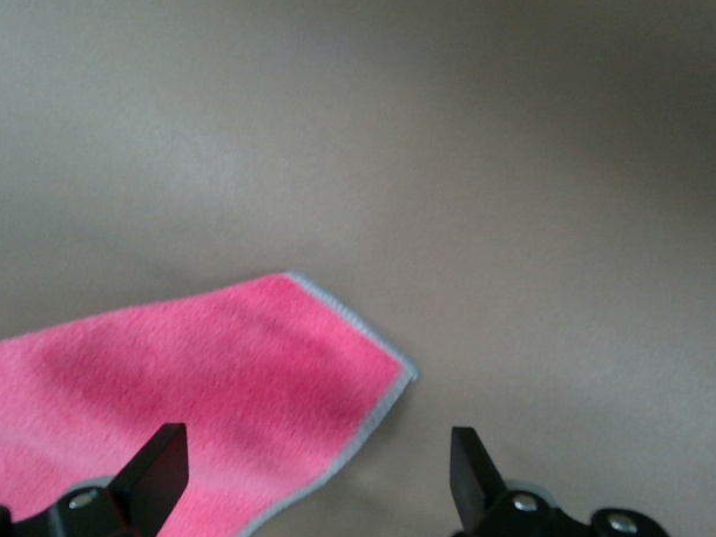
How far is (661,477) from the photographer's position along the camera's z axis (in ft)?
0.635

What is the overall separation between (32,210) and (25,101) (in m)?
0.053

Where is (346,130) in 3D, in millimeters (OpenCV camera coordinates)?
(-5, -63, 207)

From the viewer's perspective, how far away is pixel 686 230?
0.654ft

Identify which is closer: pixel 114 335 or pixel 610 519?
pixel 610 519

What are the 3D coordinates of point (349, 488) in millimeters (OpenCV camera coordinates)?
(-4, 97, 198)

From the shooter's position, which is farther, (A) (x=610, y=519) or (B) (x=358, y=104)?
(B) (x=358, y=104)

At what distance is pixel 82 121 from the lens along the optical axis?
212 mm

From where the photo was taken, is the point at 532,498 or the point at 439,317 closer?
the point at 532,498

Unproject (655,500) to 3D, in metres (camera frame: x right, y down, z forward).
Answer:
(0.127, 0.099, 0.193)

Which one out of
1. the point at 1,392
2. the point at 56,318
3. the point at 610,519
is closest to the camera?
the point at 610,519

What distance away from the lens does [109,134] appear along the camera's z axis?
21.1cm

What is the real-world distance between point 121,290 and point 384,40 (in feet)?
0.549

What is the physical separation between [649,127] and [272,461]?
0.730 ft

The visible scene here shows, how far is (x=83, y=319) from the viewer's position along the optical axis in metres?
0.190

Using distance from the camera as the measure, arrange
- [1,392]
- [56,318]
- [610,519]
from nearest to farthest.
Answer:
[610,519] < [1,392] < [56,318]

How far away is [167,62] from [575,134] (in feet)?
0.629

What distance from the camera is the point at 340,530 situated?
0.647ft

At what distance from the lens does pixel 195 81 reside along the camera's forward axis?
211mm

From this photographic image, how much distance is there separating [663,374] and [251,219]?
7.62 inches

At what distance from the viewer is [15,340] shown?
18.3 cm

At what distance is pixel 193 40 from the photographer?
212 millimetres

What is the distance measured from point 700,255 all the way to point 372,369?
0.499ft
